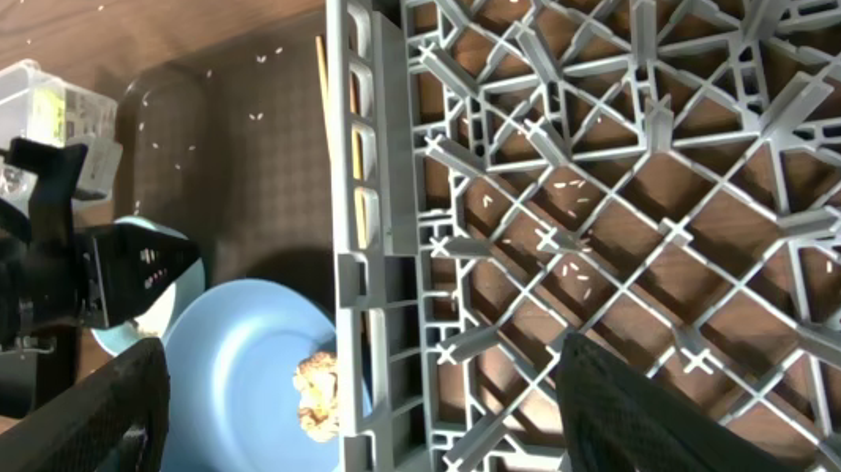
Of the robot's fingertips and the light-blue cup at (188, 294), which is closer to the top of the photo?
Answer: The light-blue cup at (188, 294) is nearer the top of the photo than the robot's fingertips.
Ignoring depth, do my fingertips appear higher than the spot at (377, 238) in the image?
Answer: No.
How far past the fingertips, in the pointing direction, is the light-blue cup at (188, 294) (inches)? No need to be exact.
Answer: Measured along the approach axis, the fingertips are short of the light-blue cup at (188, 294) by 11 in.
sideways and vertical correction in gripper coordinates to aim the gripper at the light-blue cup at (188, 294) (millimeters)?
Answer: Aligning the claw with the light-blue cup at (188, 294) in the end effector's frame takes 152 mm to the left and 184 mm down.
